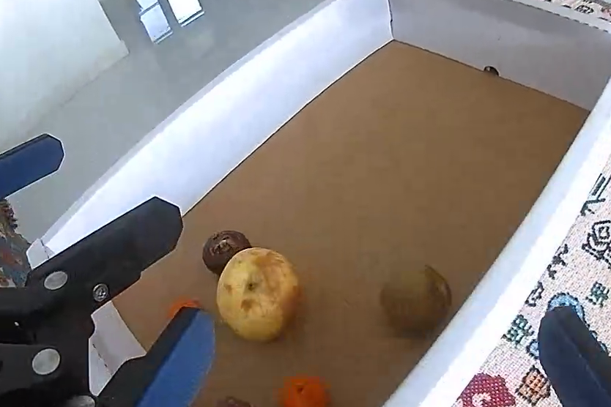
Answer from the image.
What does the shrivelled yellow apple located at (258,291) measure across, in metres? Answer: 0.061
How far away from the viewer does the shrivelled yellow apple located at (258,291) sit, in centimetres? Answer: 30.3
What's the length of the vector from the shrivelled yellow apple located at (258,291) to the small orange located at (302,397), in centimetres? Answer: 7.9
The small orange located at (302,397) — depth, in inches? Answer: 10.9
